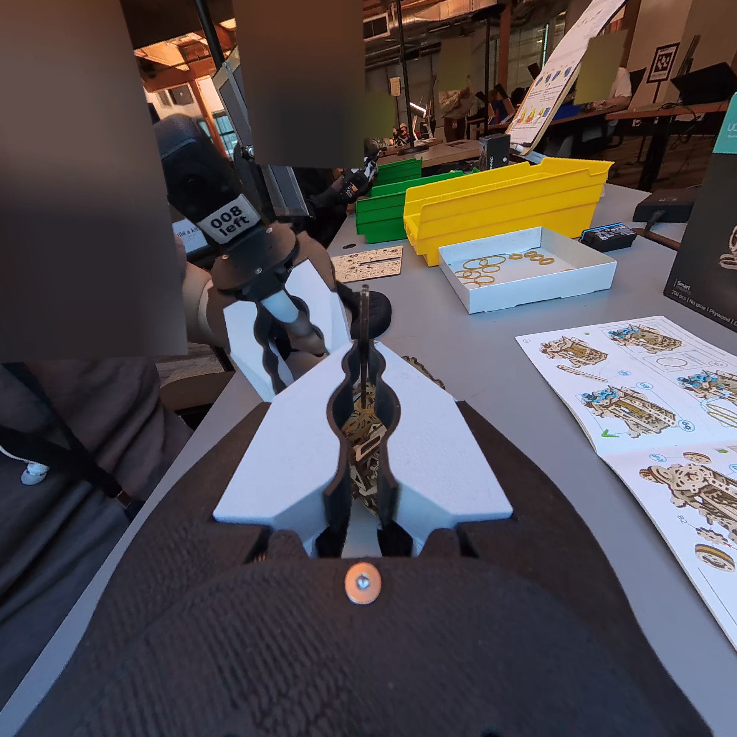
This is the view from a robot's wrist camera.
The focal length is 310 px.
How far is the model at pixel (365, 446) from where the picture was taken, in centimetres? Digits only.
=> 17.0
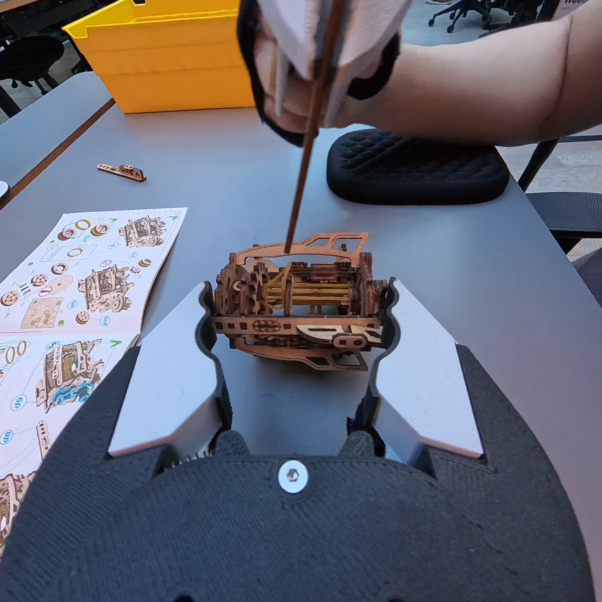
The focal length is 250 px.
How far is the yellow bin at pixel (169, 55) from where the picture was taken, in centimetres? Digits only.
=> 35.2
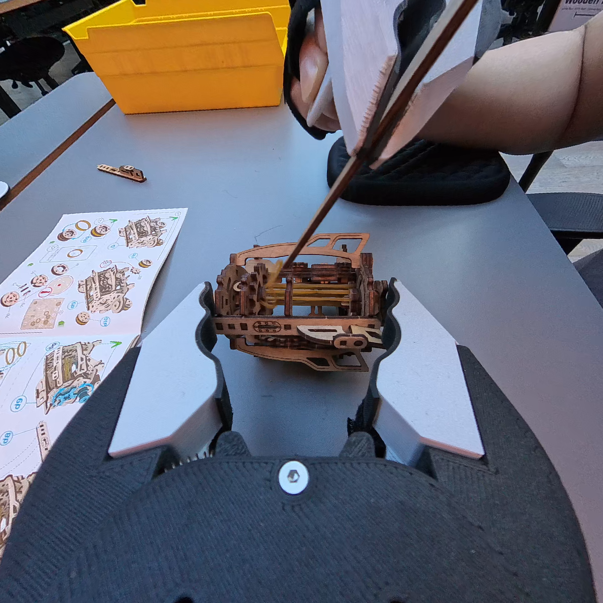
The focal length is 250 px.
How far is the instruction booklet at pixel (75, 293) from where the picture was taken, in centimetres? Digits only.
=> 21.4
